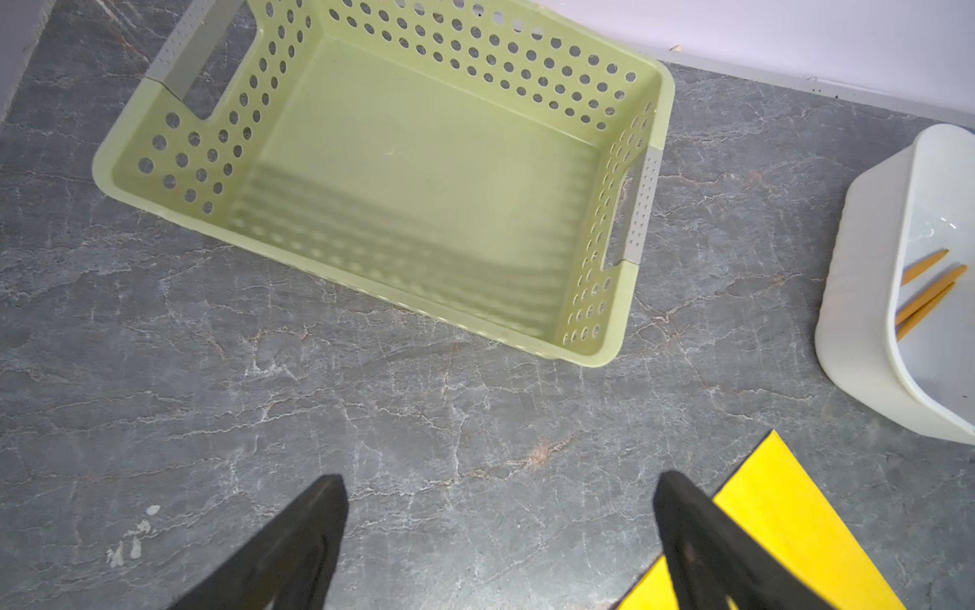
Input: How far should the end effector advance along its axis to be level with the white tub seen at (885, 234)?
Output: 204 mm
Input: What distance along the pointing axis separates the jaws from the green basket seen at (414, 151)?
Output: 251 mm
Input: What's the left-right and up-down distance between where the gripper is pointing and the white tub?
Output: 319 mm right; 9 mm up
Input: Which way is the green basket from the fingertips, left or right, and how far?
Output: 63 mm left
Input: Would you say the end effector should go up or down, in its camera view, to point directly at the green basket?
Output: Up
